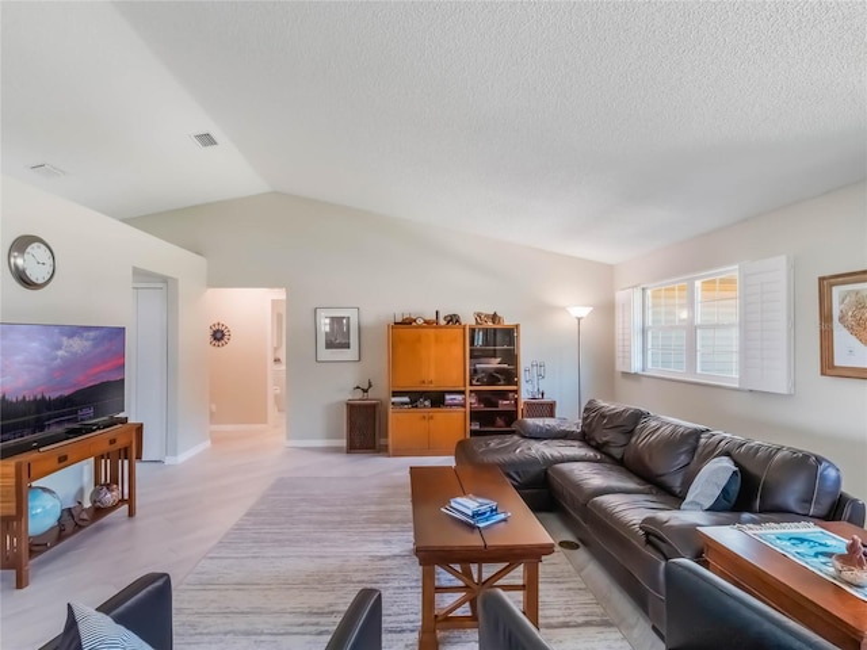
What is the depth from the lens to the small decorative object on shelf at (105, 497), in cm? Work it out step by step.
Edge pixels: (90, 496), (121, 496)
Actual span across the view ≈ 22.3 cm
Span in pixels = 121 - 90 = 31 px
Focal length ≈ 430 px
Depth = focal length * actual span / span in pixels = 430 * 22.3 / 31 = 309.3 cm
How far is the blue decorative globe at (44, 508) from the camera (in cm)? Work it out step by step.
Edge pixels: (41, 486), (41, 535)
Actual span across the view ≈ 30.3 cm
Span in pixels = 535 - 486 = 49 px
Depth = focal length * actual span / span in pixels = 430 * 30.3 / 49 = 265.9 cm
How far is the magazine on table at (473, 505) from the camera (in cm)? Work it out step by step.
Edge pixels: (449, 501), (497, 512)
Actual span across the view ≈ 24.8 cm
Span in pixels = sqrt((497 - 449)^2 + (512 - 501)^2) = 49 px
Depth = focal length * actual span / span in pixels = 430 * 24.8 / 49 = 217.6 cm
